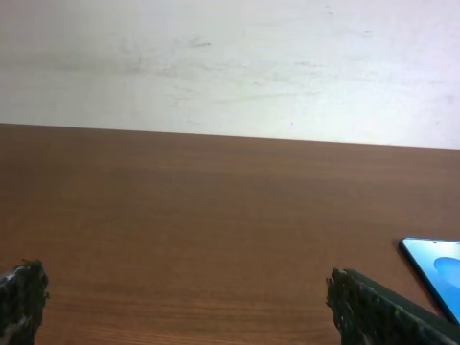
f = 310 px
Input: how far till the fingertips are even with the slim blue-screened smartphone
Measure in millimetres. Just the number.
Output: 161
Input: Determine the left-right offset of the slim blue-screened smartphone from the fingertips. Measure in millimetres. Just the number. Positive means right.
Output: 267
